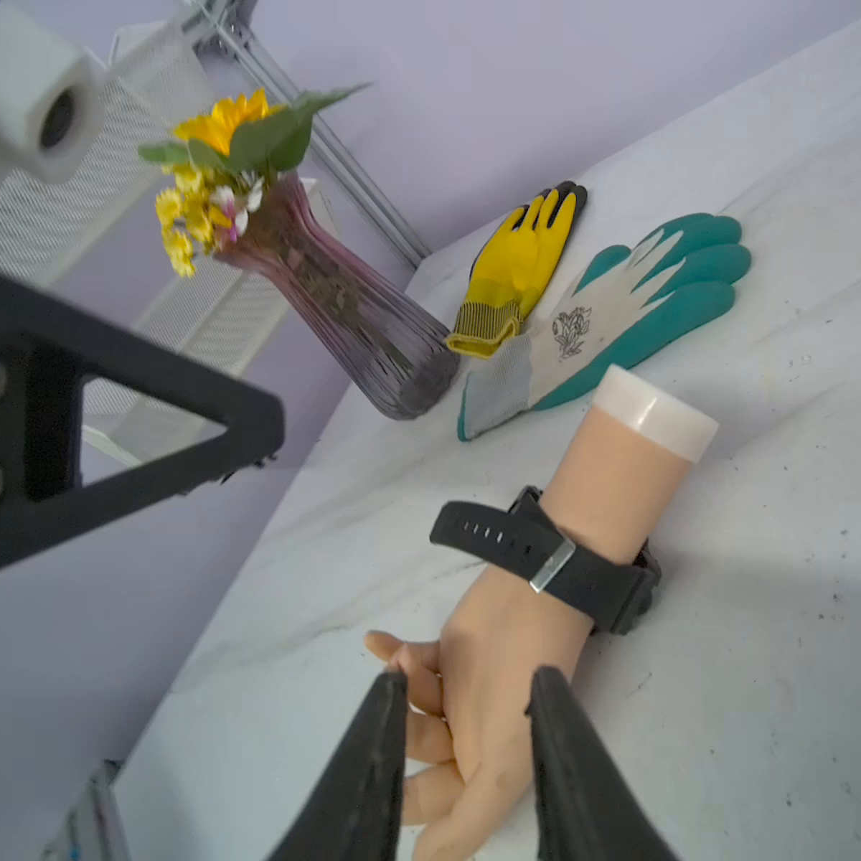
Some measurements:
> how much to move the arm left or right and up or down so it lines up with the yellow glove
Right by 2.0 inches, then up by 0.2 inches.
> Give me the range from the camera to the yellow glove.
19.0 inches.
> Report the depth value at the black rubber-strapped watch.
7.8 inches.
